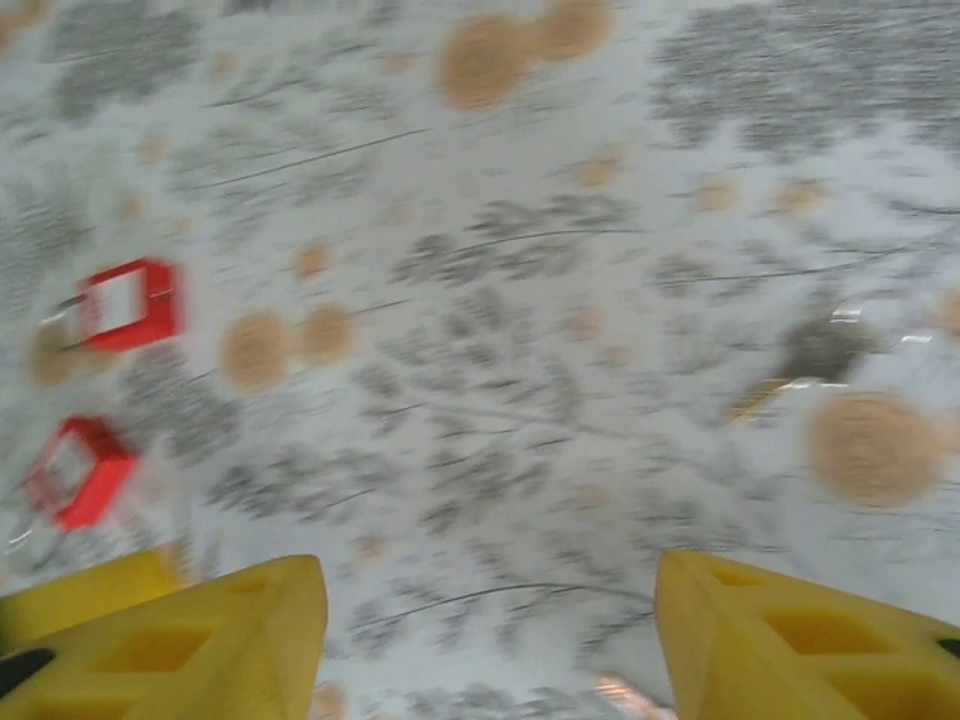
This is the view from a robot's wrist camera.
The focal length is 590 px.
(1) If the metal key at 825,345 shifted slightly right in the frame, would the horizontal distance between the metal key at 825,345 and the red padlock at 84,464 shrink?
A: yes
B: no
Solution: B
(2) From the camera's view, if a tape measure were pulled out from the gripper to reach the metal key at 825,345, which way would it extend, left or right?
A: left
B: right
Solution: B
(3) If a tag for the gripper must sit beside it facing the red padlock, should it go on the gripper's left or right side?
A: right
B: left
Solution: B
(4) Once the picture is rotated 180 degrees, which would have the larger top-origin y pixel value, the metal key at 825,345 or the red padlock?
A: the metal key
B: the red padlock
Solution: A
